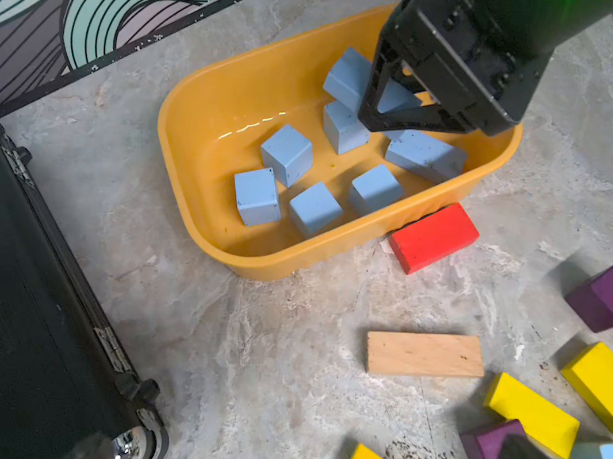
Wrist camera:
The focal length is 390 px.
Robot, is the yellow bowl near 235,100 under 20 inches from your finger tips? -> Yes
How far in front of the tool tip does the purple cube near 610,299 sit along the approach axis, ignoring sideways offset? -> 143 millimeters
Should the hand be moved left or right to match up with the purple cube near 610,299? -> Right
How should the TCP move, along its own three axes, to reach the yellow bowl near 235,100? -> Left 58 millimeters / up 30 millimeters / forward 278 millimeters
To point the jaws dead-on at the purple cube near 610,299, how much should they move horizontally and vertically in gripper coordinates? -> Right 201 millimeters / down 65 millimeters
